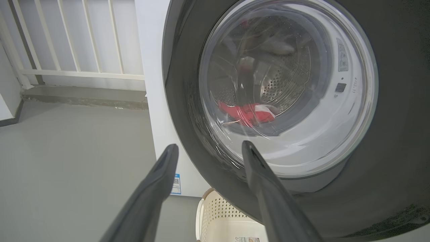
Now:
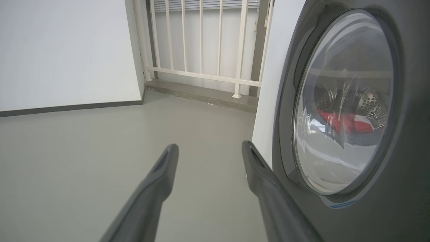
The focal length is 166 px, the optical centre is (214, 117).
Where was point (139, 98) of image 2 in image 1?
[10, 115]
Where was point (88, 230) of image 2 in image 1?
out of view
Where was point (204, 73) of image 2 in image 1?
[104, 72]
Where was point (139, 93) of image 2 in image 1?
[8, 109]
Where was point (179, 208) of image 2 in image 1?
out of view
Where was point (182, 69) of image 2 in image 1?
[73, 69]
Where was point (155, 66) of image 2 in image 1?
[34, 68]
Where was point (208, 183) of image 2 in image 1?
[111, 215]
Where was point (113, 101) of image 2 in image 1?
out of view
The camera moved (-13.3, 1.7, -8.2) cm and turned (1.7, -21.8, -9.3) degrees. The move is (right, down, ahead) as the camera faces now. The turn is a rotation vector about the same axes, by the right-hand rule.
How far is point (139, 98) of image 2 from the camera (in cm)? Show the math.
Same point in image 1: (10, 115)
Lens distortion: too large to triangulate
Depth ≈ 129.4 cm
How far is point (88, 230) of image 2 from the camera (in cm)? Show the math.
Same point in image 1: out of view, so can't triangulate
Depth ≈ 46.4 cm
